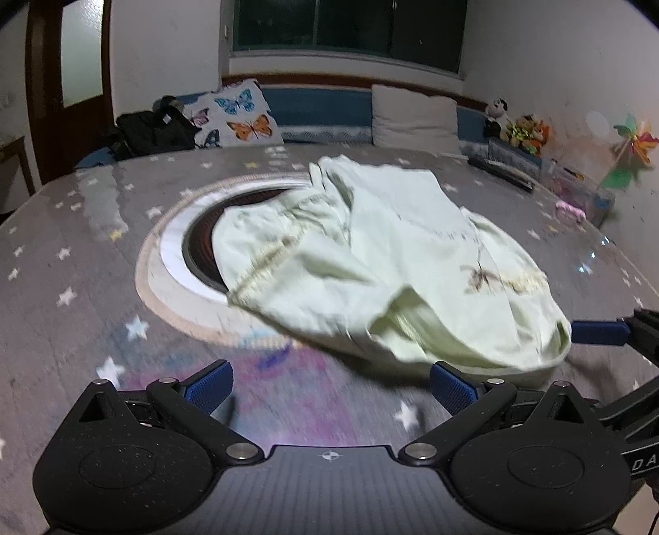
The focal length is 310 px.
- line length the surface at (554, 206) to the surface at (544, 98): 1.72 meters
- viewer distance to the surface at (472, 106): 2.02 meters
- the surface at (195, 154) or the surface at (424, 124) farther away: the surface at (424, 124)
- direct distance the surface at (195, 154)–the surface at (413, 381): 0.55 meters
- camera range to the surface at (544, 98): 1.37 meters
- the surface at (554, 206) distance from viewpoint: 0.49 meters
